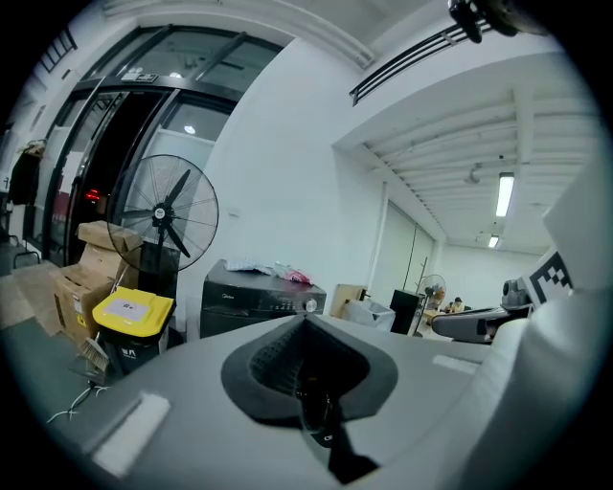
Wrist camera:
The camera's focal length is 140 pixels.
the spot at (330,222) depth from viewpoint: 163.6 centimeters
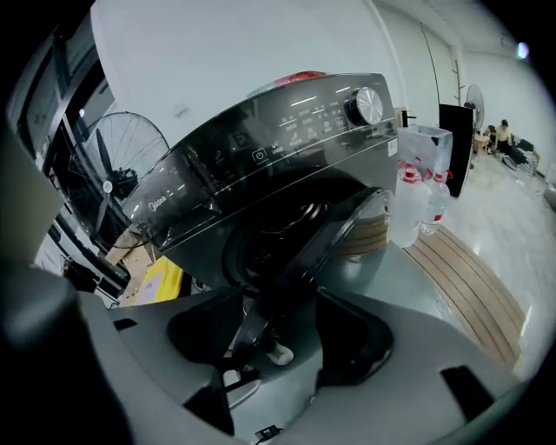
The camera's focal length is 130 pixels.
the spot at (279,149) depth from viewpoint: 16.3 centimeters
